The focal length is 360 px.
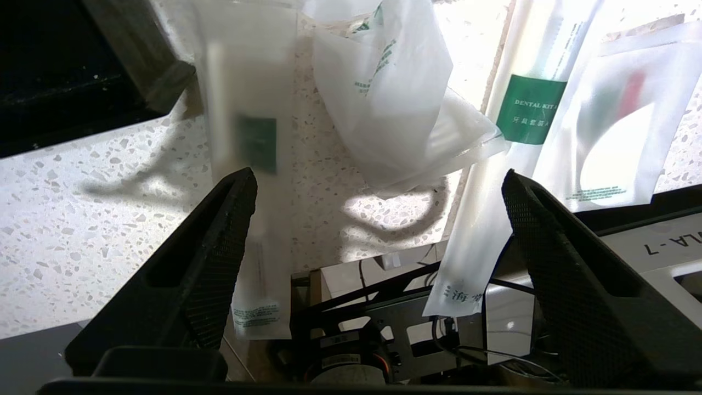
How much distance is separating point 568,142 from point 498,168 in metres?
0.036

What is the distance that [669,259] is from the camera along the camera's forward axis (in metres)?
0.314

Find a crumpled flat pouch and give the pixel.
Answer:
(395, 99)

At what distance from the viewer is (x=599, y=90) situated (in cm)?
15.9

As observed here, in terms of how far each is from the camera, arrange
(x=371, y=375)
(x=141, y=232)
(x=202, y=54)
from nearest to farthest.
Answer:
(x=202, y=54) → (x=141, y=232) → (x=371, y=375)

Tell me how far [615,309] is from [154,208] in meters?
0.187

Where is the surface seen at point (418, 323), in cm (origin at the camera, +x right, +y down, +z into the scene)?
(6.7, 12.6, 36.8)

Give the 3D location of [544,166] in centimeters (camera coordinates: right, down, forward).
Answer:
(9.5, -1.8, 17.6)

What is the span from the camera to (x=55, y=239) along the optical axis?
18.0 centimetres

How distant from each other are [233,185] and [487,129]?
0.106 m

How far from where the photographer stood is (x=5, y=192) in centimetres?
16.4

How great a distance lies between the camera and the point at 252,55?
0.146m

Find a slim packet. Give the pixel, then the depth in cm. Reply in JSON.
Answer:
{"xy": [247, 110], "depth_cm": 15.6}

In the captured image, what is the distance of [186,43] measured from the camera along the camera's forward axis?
0.473 ft

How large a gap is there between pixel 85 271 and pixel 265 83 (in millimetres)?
148

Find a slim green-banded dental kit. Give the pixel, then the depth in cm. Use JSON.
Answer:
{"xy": [526, 110], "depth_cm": 15.4}

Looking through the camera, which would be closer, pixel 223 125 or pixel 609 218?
pixel 223 125

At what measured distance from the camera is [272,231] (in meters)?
0.192

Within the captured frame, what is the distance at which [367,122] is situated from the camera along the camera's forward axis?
151mm

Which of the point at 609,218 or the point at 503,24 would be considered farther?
the point at 609,218
